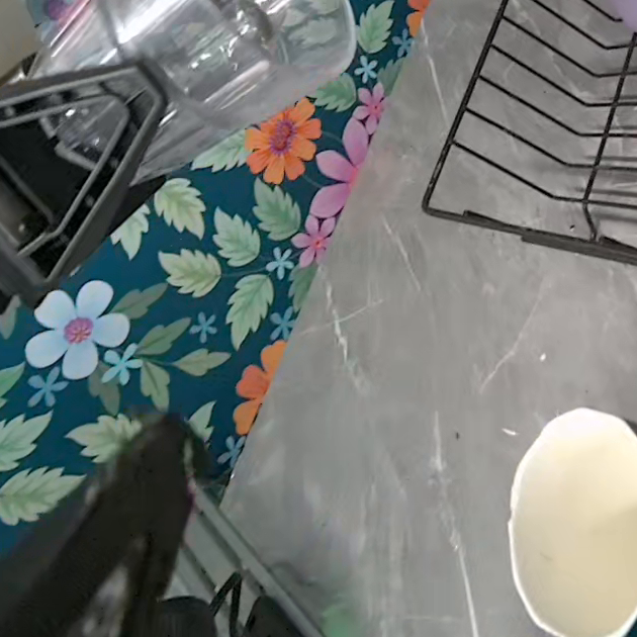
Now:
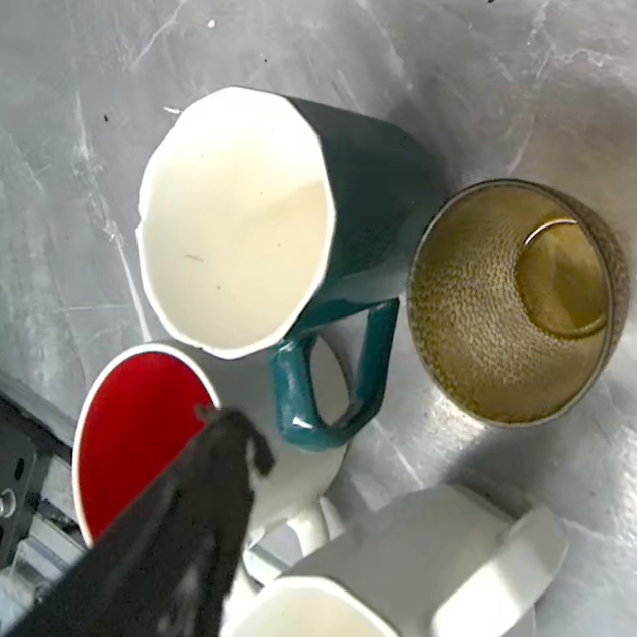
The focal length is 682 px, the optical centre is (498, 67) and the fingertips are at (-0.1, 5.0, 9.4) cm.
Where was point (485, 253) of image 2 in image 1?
out of view
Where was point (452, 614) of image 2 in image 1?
out of view
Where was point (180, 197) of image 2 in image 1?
[539, 501]
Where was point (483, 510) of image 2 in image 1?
out of view
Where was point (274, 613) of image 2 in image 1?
out of view
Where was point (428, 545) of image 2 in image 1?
out of view
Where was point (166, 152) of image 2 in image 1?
[532, 459]
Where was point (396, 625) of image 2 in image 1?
out of view
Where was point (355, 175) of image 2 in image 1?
out of view
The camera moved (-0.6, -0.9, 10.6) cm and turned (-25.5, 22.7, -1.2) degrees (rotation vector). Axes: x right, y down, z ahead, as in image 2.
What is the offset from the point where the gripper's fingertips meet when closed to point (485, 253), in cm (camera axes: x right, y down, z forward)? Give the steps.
Match in image 1: out of view, so can't triangulate
Estimated depth ~ 28.0 cm
Right of the camera ~ -0.5 cm
Down from the camera ~ 7.2 cm
From the fingertips = (right, down, depth) - fingertips = (-0.5, 7.2, 28.0) - (-0.1, 5.0, 9.4) = (-0.4, 2.2, 18.6) cm
If I closed now, would that point be between the fingertips? no
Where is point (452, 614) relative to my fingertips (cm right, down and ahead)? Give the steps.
Match in image 1: out of view, so can't triangulate
Estimated depth ~ 18.9 cm
Right of the camera ~ -1.3 cm
Down from the camera ~ 14.3 cm
From the fingertips = (right, down, depth) - fingertips = (-1.3, 14.3, 18.9) - (-0.1, 5.0, 9.4) = (-1.2, 9.3, 9.5) cm
If I closed now, would that point be between the fingertips? no
